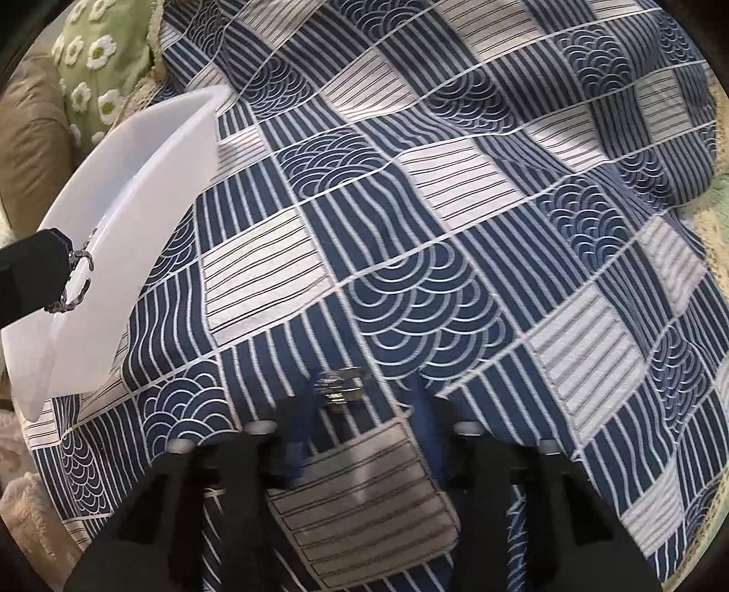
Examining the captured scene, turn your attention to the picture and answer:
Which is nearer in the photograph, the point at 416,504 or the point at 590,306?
the point at 416,504

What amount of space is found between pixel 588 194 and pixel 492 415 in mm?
186

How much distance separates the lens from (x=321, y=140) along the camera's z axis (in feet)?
0.660

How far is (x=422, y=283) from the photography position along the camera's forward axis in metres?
0.143

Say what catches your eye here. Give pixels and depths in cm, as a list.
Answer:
- navy patterned cloth (410, 205): 16.4 cm
- blurred silver trinket (341, 391): 12.4 cm

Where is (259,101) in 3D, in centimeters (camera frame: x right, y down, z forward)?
(-11.6, -22.6, 23.9)

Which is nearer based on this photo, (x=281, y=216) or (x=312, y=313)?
(x=312, y=313)

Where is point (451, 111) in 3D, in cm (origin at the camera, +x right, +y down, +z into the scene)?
(8.2, -17.7, 20.6)

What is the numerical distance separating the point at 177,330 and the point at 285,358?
0.074 meters

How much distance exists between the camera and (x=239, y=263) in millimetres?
157

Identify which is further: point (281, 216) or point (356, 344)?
point (281, 216)

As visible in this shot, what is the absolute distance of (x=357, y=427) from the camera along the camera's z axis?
0.118 metres

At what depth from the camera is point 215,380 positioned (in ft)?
0.425

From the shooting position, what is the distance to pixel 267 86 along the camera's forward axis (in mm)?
228

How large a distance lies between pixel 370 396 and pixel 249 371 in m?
0.061

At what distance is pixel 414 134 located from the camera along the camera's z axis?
195 millimetres

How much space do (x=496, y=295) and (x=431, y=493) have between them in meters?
0.105

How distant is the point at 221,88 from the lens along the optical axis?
0.149 meters
